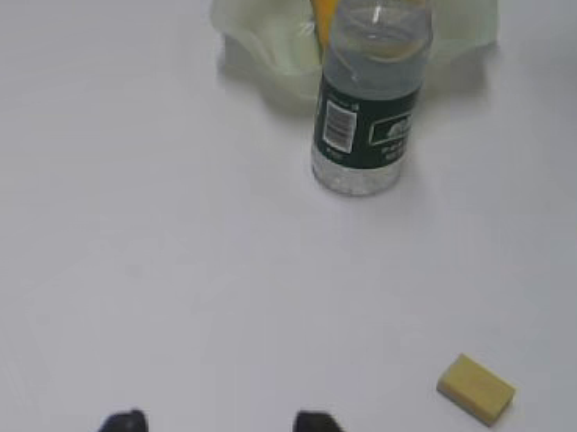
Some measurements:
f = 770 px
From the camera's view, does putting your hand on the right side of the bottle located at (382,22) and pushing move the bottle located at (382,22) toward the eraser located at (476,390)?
no
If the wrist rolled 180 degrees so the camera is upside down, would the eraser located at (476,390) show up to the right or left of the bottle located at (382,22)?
left
